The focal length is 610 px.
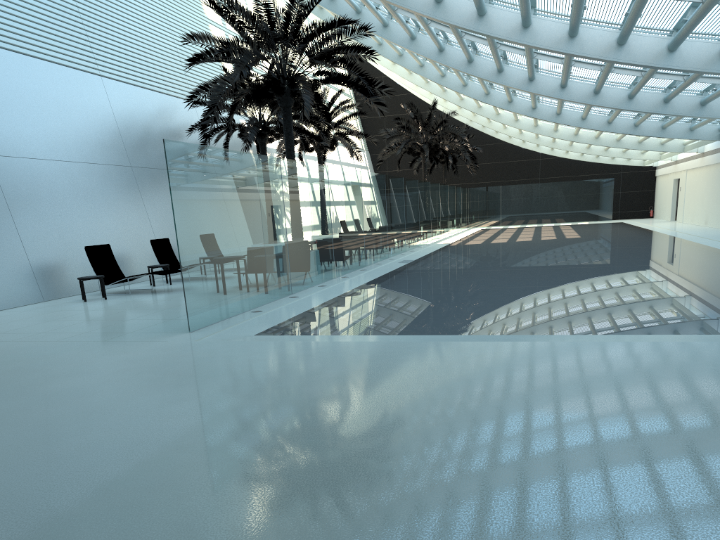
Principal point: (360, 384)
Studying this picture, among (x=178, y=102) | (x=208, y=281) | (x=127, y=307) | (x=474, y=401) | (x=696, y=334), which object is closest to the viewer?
(x=474, y=401)

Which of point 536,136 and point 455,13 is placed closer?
point 455,13

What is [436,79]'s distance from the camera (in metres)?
24.4

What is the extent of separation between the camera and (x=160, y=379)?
6.38 m

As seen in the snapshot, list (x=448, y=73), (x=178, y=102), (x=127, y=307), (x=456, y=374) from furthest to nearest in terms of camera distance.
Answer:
(x=448, y=73)
(x=178, y=102)
(x=127, y=307)
(x=456, y=374)

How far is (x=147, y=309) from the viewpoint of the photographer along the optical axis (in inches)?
458

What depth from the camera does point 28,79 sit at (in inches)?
583

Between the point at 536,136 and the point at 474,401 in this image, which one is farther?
the point at 536,136

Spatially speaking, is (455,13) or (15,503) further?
(455,13)

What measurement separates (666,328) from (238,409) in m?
5.39

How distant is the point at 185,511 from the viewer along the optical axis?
11.3 ft

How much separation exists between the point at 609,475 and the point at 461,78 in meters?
22.7

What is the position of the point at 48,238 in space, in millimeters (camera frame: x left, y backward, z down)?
(7327, -14436, -3423)

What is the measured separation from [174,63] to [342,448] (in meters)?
21.5

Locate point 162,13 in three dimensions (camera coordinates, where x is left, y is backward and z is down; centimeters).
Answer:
(682, -2121, -1281)

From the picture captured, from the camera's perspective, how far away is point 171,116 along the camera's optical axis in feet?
67.2

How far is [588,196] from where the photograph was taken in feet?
131

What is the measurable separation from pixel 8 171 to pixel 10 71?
2.65m

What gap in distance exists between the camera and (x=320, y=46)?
14.0 metres

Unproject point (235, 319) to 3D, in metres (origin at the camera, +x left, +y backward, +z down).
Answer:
(2.00, -9.88, -1.04)

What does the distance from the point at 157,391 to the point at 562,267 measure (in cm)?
1171

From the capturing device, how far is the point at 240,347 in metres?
7.70

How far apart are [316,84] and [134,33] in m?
8.69
